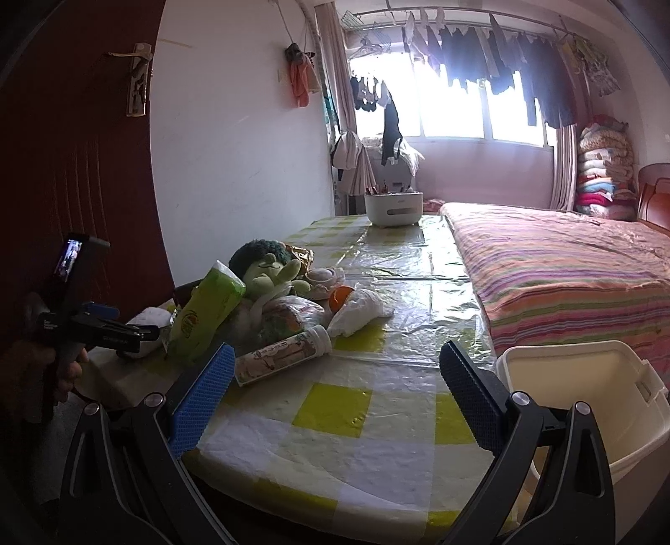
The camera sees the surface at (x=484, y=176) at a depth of 230.4 cm.
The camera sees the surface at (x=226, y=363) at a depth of 9.8 cm.
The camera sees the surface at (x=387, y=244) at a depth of 67.2 cm.
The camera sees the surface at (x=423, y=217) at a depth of 101.4 cm.
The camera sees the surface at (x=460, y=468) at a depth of 12.1 cm.
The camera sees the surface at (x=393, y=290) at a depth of 40.5 cm.
